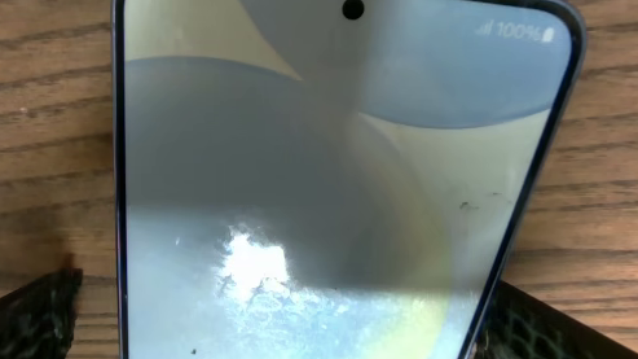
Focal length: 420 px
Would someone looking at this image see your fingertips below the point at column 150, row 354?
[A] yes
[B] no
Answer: B
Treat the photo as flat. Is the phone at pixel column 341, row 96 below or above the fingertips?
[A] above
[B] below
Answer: A
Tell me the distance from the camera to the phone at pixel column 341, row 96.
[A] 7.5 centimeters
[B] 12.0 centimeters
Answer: A
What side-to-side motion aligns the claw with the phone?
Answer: 1.2 centimeters right.
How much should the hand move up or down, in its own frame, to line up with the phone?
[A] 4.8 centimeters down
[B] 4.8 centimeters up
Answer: B
